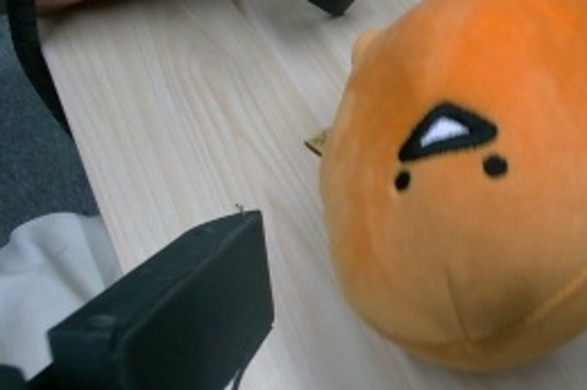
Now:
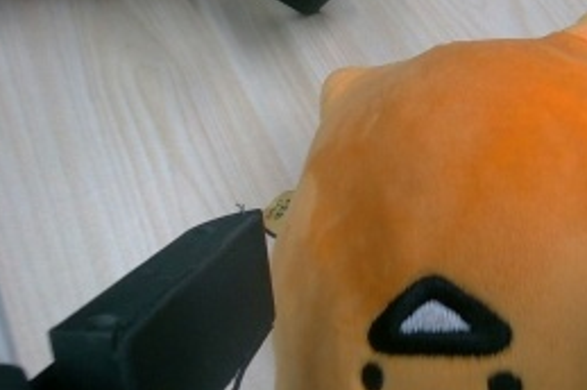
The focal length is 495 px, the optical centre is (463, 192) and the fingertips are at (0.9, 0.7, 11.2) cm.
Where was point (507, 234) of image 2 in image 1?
[490, 67]
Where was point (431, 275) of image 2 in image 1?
[440, 102]
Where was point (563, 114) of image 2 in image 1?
[528, 5]
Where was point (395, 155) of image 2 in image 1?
[410, 43]
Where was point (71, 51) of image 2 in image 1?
[151, 55]
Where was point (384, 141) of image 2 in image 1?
[402, 40]
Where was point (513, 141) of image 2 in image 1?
[492, 16]
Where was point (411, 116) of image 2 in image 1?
[420, 19]
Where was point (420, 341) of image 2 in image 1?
[435, 149]
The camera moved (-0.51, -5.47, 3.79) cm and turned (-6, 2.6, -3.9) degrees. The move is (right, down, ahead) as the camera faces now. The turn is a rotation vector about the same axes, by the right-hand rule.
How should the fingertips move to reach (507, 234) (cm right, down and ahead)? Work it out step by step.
Same point in image 1: (490, 67)
Lens distortion: small
Corrected for the turn = (490, 67) rotated by (6, -2.6, 3.9) degrees = (479, 12)
Disparity in y = 12 - 234 = -222 px
Pixels from centre = 12 - 192 = -180 px
Depth = (focal length × move down - pixels from centre × move ahead) / disparity = (495 × (-5.47) - (-180) × 3.79) / (-222) = (-2707.65 - (-682.2)) / (-222) = -2025.45 / (-222) = 9.1 cm
Right of the camera = (x - centre x) × depth / focal length = (507 - 463) × 9.1 / 495 = 0.8 cm
Down from the camera = (y - centre y) × depth / focal length = (234 - 192) × 9.1 / 495 = 0.8 cm
Offset = (right, down, depth) - fingertips = (0.8, 0.8, 9.1) - (0.9, 0.7, 11.2) = (-0.1, 0.1, -2.1) cm
Between the fingers? yes
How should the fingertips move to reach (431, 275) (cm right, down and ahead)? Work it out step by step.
Same point in image 1: (440, 102)
Lens distortion: small
Corrected for the turn = (440, 102) rotated by (6, -2.6, 3.9) degrees = (425, 45)
Disparity in y = 45 - 275 = -230 px
Pixels from centre = 45 - 192 = -147 px
Depth = (focal length × move down - pixels from centre × move ahead) / disparity = (495 × (-5.47) - (-147) × 3.79) / (-230) = (-2707.65 - (-557.13)) / (-230) = -2150.52 / (-230) = 9.4 cm
Right of the camera = (x - centre x) × depth / focal length = (431 - 463) × 9.4 / 495 = -0.6 cm
Down from the camera = (y - centre y) × depth / focal length = (275 - 192) × 9.4 / 495 = 1.6 cm
Offset = (right, down, depth) - fingertips = (-0.6, 1.6, 9.4) - (0.9, 0.7, 11.2) = (-1.5, 0.9, -1.8) cm
Between the fingers? yes
